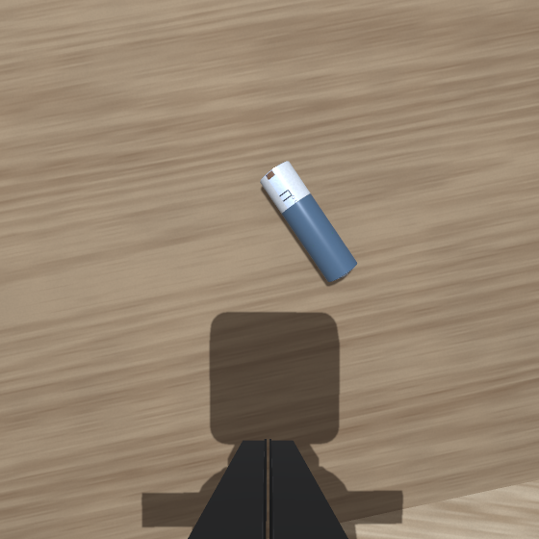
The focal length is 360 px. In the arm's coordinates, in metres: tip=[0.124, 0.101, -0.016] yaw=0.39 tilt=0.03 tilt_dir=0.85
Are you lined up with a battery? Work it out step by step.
Battery: pixel (308, 221)
Spot straight below the gripper: (264, 380)
Offset right in the image ≈ 0.016 m
Offset up in the image ≈ 0.068 m
Image right, in the arm's axes = (cos(yaw), sin(yaw)) = (cos(0.39), sin(0.39)) = (0.925, 0.380)
Image up, in the arm's axes = (-sin(yaw), cos(yaw)) = (-0.380, 0.925)
Move = offset right · image right + offset up · image up = 0.016 · (0.925, 0.380) + 0.068 · (-0.380, 0.925) = (-0.011, 0.069) m
New position = tip + move = (0.124, 0.101) + (-0.011, 0.069) = (0.113, 0.170) m
Distance to move = √((-0.011)² + 0.069²) = 0.070 m
Lined up (within 0.02 m)? 0.070 ≥ 0.02, so no
